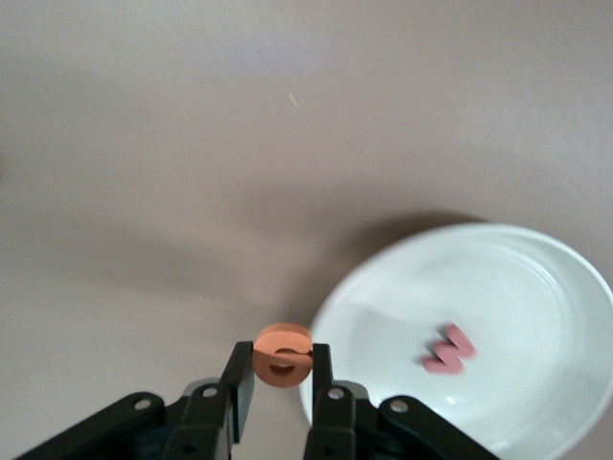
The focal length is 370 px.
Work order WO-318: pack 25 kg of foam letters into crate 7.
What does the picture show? A black gripper holds a small orange piece beside a round white dish with a pink piece in it, on a pale surface.
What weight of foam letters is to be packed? 25 kg
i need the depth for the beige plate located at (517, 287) About 23.0 centimeters.
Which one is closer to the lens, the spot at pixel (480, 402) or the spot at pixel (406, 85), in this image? The spot at pixel (406, 85).
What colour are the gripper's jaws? Black
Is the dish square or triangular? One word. Round
